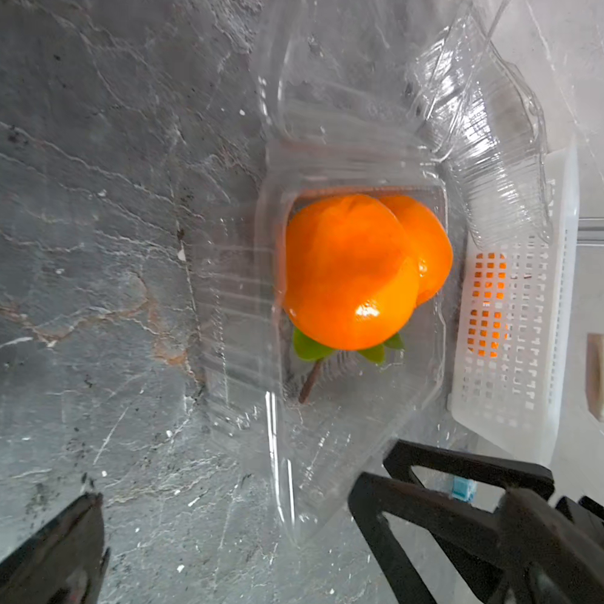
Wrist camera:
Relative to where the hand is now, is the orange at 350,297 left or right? right
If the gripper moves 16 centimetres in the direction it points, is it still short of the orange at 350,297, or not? no
